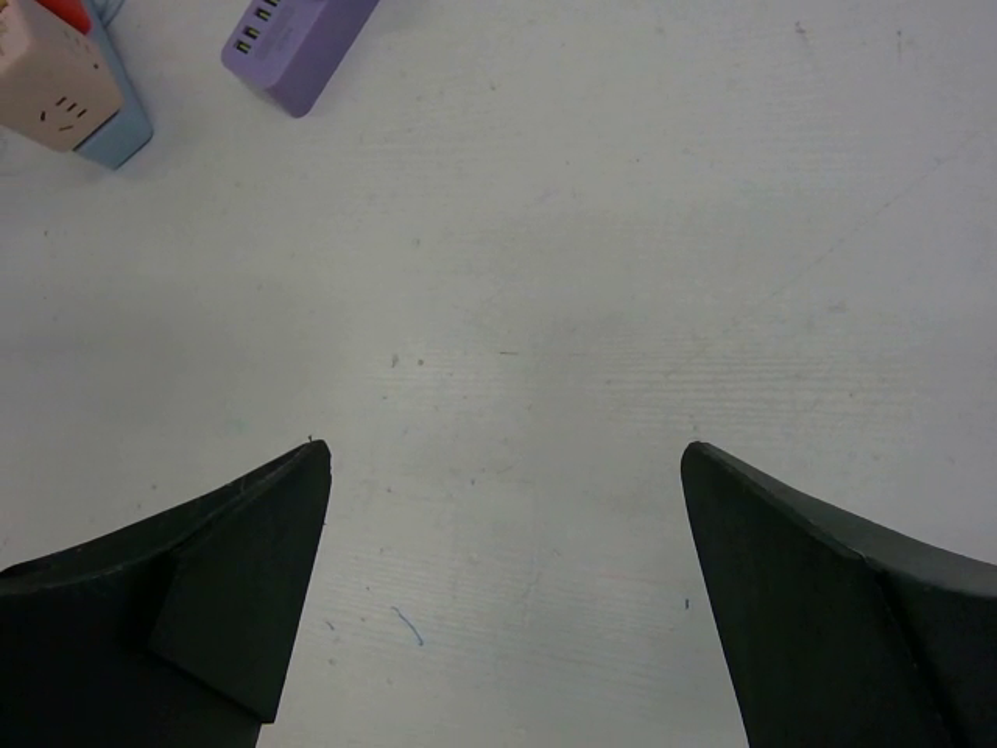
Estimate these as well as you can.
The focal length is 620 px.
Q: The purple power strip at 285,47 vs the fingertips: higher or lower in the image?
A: higher
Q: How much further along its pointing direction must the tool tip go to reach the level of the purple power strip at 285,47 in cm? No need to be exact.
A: 28 centimeters
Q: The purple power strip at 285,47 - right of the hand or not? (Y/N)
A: N
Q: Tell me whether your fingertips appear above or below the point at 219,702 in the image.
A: above
